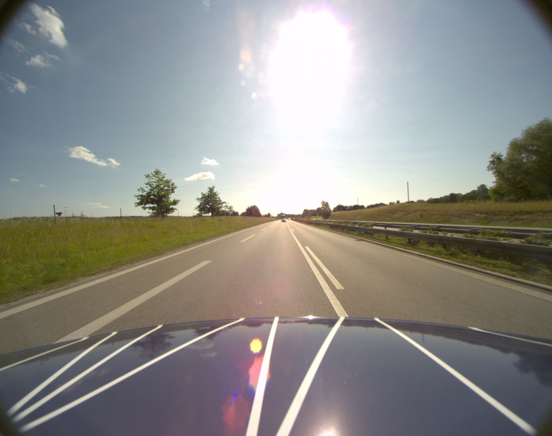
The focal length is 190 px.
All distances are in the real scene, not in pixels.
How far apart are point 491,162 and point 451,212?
1688 centimetres

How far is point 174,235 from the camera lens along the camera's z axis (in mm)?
17616

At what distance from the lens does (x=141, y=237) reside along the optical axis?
13844mm

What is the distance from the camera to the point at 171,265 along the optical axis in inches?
287

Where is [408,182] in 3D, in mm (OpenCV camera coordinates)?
(34025, -9740, 50007)

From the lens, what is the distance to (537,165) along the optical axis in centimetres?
2887

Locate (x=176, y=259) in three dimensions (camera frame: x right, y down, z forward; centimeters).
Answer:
(-437, 171, 845)

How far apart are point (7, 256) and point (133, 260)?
3974 mm

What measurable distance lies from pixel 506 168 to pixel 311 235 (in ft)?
127

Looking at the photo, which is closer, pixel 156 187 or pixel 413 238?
pixel 413 238

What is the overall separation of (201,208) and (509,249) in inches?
1884

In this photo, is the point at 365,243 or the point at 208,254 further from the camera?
the point at 365,243

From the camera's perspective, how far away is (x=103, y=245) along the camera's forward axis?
1073 centimetres

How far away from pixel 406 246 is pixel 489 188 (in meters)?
46.3

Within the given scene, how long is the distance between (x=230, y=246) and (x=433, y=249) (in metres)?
10.1

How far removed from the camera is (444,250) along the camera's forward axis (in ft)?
25.0

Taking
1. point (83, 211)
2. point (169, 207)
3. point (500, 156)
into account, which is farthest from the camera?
point (500, 156)

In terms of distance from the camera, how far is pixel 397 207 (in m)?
48.2

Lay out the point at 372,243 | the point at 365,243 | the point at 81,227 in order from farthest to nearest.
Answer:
the point at 81,227 → the point at 365,243 → the point at 372,243

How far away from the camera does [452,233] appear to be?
7.88m

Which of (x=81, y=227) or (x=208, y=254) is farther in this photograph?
(x=81, y=227)

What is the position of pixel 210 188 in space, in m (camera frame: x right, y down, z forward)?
(-16.24, -7.65, 47.38)

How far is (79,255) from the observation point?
917 centimetres
